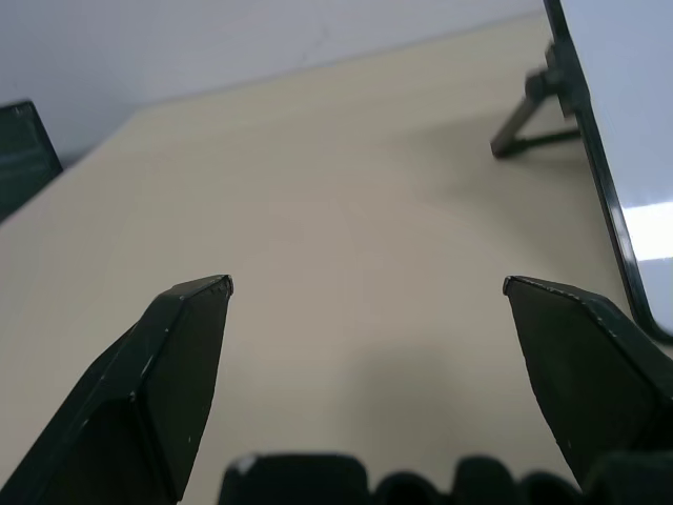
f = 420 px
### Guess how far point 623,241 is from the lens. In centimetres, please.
approx. 15.0 cm

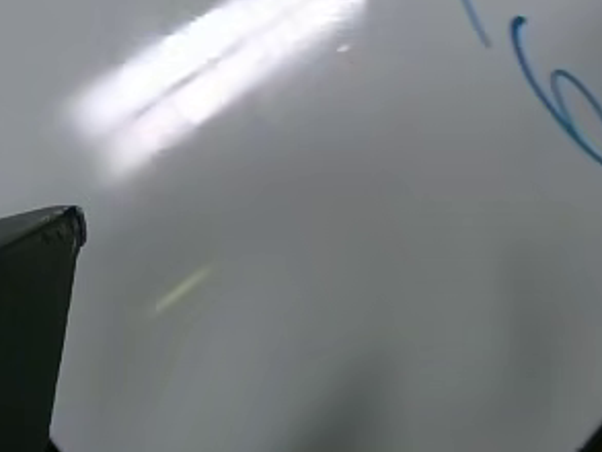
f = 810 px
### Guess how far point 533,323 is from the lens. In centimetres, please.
approx. 17.2 cm

